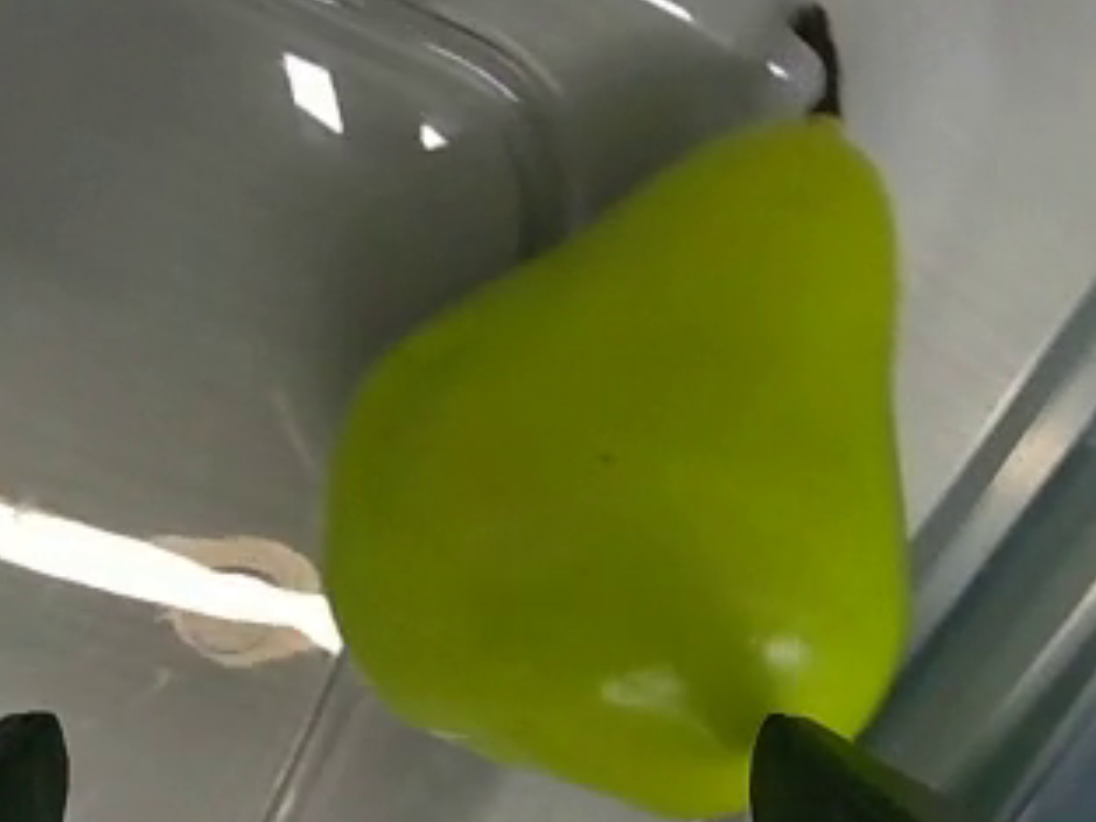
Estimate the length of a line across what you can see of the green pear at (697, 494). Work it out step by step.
Actual span ≈ 7.2 cm
Edges: (382, 697), (892, 370)
Apparent span = sqrt((892 - 382)^2 + (697 - 370)^2) = 606 px
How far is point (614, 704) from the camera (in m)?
0.152
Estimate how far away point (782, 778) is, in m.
0.139
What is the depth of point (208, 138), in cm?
18.4
